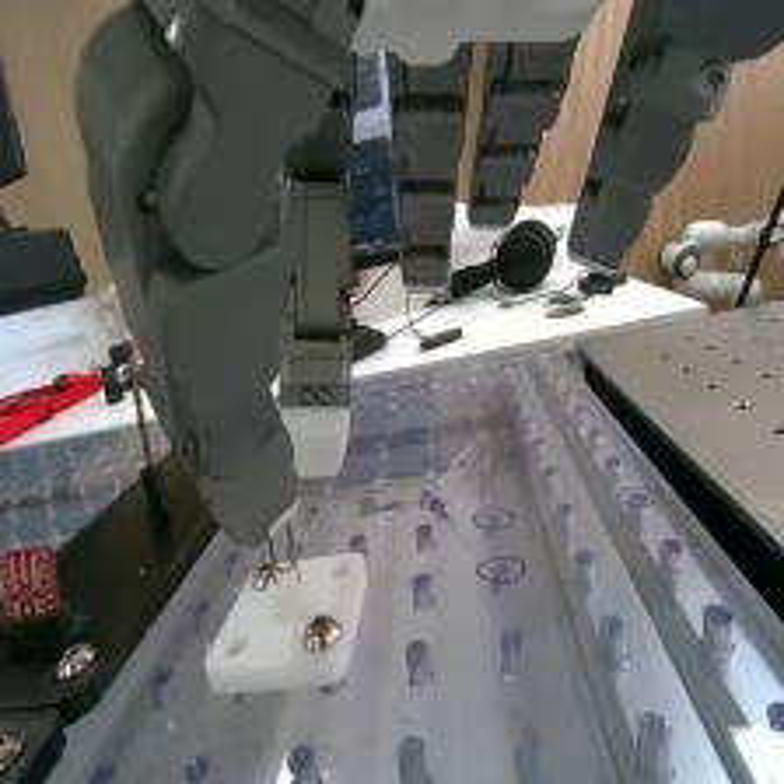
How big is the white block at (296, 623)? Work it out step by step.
True size ≈ 3.9 cm
Edges: (222, 631), (357, 617)
Size in pixels = √((357 − 222)² + (631 − 617)²) = 136 px
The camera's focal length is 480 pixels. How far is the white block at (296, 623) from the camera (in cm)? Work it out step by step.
Depth = focal length × true size ÷ size in pixels = 480 × 3.9 ÷ 136 = 13.8 cm
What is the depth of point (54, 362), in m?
1.161
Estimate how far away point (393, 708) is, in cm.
11.3
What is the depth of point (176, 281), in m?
0.066
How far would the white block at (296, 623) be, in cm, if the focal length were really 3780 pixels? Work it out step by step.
Depth = focal length × true size ÷ size in pixels = 3780 × 3.9 ÷ 136 = 108.4 cm
